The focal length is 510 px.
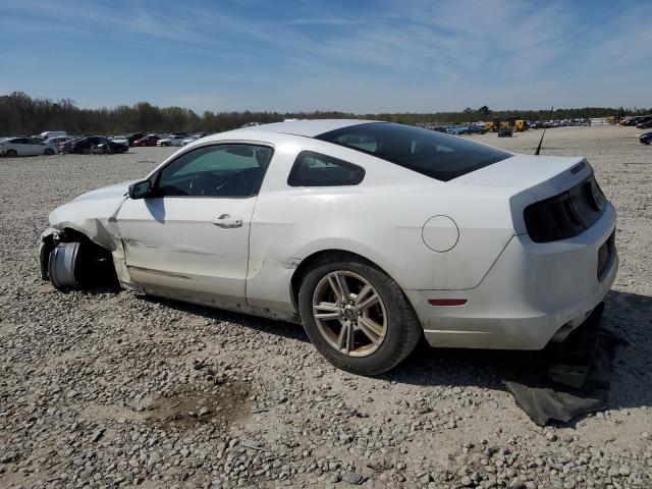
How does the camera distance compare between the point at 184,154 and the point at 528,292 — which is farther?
the point at 184,154

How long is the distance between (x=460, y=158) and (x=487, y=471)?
1.95 meters

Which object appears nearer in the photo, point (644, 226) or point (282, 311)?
point (282, 311)

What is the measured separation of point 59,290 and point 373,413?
3681 millimetres

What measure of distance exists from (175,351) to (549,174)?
9.01ft

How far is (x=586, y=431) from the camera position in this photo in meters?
2.54

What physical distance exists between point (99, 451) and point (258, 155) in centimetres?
207

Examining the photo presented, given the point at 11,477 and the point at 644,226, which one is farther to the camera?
the point at 644,226

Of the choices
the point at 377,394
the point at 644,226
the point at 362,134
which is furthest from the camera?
the point at 644,226

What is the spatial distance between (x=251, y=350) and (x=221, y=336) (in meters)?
0.36

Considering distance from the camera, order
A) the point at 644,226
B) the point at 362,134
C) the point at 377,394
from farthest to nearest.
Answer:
1. the point at 644,226
2. the point at 362,134
3. the point at 377,394

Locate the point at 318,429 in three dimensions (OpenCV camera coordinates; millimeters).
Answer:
(-41, 981, 2715)

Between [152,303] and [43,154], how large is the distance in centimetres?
4082

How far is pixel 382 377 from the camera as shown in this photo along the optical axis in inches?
125

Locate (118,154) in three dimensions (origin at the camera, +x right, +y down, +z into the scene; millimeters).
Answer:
(-16401, -7133, 40469)

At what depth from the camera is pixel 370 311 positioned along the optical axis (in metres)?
3.07

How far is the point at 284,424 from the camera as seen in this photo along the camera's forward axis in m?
2.77

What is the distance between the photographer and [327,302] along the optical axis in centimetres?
323

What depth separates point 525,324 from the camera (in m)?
2.62

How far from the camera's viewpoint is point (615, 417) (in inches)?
104

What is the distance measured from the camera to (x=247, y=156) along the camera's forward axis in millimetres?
3748

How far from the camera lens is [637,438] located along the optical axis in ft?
8.05

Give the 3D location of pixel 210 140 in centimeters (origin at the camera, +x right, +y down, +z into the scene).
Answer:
(-89, -80, 392)
